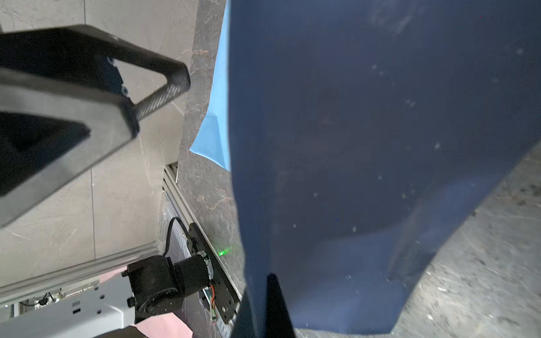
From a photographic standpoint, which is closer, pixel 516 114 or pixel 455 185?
pixel 516 114

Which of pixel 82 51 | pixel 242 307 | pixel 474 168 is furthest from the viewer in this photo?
pixel 474 168

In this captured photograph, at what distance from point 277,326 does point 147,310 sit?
1.240ft

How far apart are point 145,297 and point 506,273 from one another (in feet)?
1.373

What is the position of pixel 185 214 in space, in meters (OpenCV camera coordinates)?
(-0.212, 0.104, 0.547)

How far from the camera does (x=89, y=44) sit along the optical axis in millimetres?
128

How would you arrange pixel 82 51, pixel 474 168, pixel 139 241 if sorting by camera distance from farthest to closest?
pixel 139 241 → pixel 474 168 → pixel 82 51

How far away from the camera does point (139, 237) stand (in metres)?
0.708

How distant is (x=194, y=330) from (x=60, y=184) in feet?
1.936

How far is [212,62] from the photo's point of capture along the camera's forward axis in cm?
40.1

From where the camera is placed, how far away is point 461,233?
163 millimetres

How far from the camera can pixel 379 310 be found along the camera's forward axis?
0.694 feet

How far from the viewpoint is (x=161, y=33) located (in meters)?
0.477

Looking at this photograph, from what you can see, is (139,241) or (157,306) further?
(139,241)

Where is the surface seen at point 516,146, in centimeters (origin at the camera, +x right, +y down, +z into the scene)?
(15.2, -1.3, 13.9)

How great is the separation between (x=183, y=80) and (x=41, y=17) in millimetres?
458

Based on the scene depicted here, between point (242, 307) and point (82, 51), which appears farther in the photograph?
point (82, 51)

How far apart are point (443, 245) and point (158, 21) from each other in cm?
59.4

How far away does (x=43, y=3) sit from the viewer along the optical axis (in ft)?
1.166

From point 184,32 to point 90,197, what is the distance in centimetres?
45.2

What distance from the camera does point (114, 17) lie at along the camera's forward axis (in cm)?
41.8

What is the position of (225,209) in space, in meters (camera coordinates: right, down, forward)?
(-0.082, 0.068, 0.403)

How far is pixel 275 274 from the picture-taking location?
9.6cm
